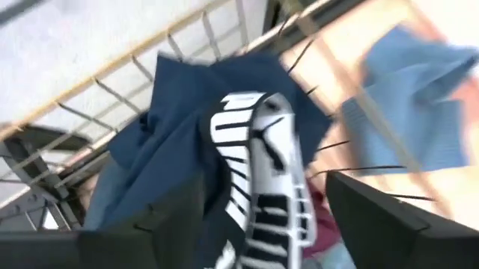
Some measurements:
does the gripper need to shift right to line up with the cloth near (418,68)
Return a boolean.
True
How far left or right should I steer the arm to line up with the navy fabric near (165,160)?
Left by 5.4 cm.
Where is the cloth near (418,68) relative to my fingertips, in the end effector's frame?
Right by 15.0 cm, up by 4.0 cm and forward by 13.1 cm.
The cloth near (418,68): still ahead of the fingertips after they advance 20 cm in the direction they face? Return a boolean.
False
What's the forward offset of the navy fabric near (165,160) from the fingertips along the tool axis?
3.1 cm.
